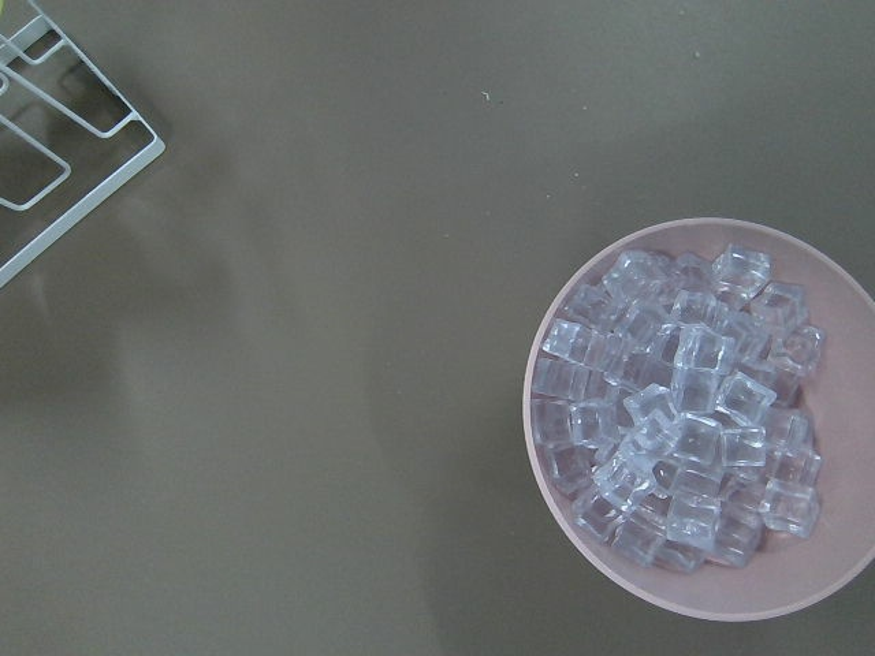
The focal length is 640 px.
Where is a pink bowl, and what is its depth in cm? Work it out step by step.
Pixel: (795, 573)
Edges: (698, 219), (698, 617)
Size in the image = 617 − 219 = 398 px
Physical size ≈ 19.8 cm
Distance from the camera = focal length × physical size ÷ size in the image = 640 × 19.8 ÷ 398 = 31.8 cm
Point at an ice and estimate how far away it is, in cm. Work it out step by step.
Pixel: (743, 397)
Edges: (720, 385), (764, 412)
Size in the image = √((764 − 720)² + (412 − 385)²) = 52 px
Physical size ≈ 2.9 cm
Distance from the camera = focal length × physical size ÷ size in the image = 640 × 2.9 ÷ 52 = 35.7 cm
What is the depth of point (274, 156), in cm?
44.1
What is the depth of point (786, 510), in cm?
35.1
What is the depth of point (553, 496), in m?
0.317
